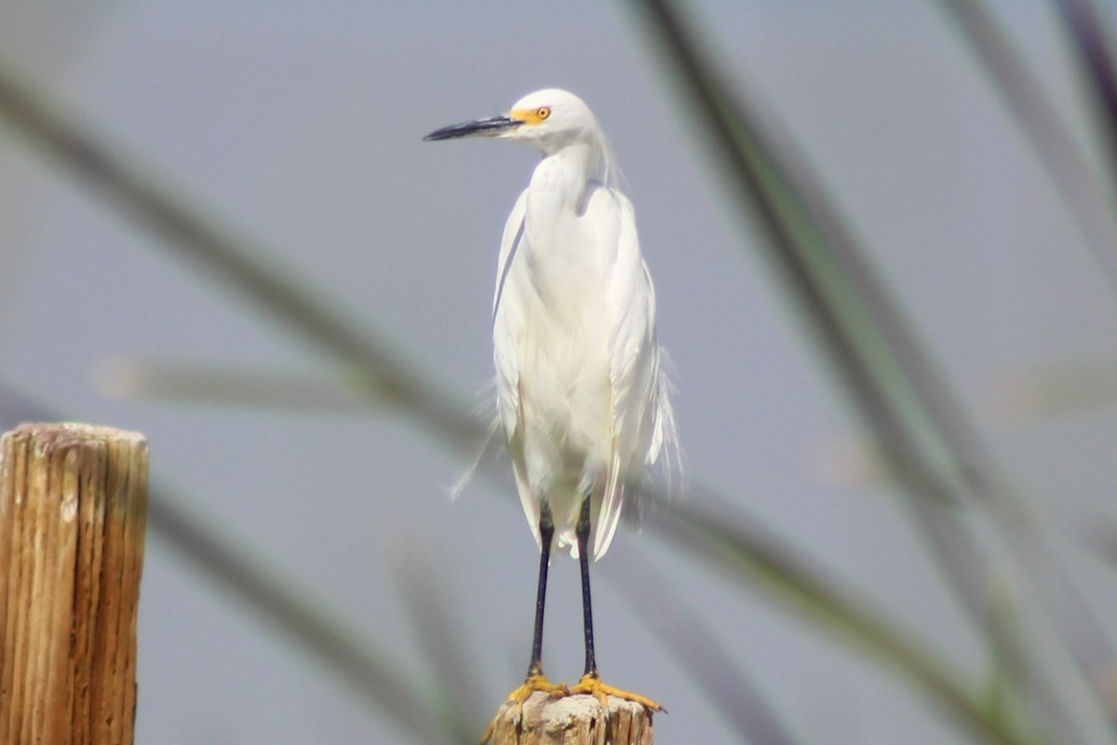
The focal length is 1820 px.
In this image, is the white bird at (573,347) narrower than 0.3 m? Format: JSON
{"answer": true}

How long would the white bird at (573,347) be if I held it up to a ruler, in m? Roughly is fine. Format: JSON
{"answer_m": 0.5}

Quick one: depth of the white bird at (573,347), in m? Roughly is fine. Format: JSON
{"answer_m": 1.5}

